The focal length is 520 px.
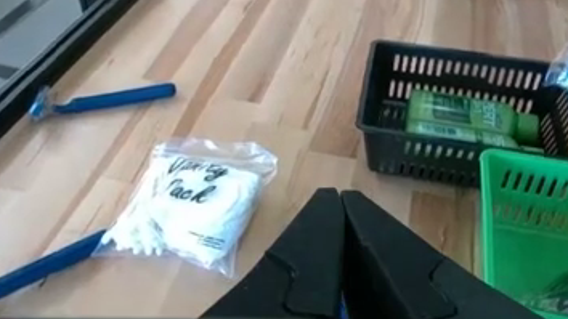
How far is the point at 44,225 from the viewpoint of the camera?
35.1cm

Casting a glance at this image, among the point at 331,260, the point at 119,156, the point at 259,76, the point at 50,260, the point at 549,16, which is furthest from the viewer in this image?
the point at 549,16

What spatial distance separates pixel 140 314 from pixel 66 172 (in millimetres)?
137

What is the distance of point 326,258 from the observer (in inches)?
2.98

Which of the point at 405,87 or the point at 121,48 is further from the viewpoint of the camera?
the point at 121,48

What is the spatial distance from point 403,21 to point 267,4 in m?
0.150

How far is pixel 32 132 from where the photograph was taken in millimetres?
416

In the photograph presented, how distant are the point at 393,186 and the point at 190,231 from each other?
0.495ft

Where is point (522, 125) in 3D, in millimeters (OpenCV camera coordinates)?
(183, -26, 394)

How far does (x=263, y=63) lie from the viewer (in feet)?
1.596

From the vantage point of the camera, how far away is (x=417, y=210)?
0.362m

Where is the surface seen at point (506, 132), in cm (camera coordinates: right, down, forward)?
(16.7, -2.1, 38.7)

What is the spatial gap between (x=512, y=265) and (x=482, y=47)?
262 millimetres

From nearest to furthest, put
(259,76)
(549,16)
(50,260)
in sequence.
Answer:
(50,260)
(259,76)
(549,16)

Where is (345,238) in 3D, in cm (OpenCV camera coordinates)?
(1.0, 1.3, 8.7)

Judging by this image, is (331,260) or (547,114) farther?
(547,114)

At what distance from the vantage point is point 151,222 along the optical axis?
323mm

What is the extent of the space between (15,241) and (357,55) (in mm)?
330

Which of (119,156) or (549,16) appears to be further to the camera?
(549,16)

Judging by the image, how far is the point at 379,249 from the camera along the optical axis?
7.9cm

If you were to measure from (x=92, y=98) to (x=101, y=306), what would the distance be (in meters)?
0.193

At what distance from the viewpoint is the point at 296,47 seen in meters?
0.507

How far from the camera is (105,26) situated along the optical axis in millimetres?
524
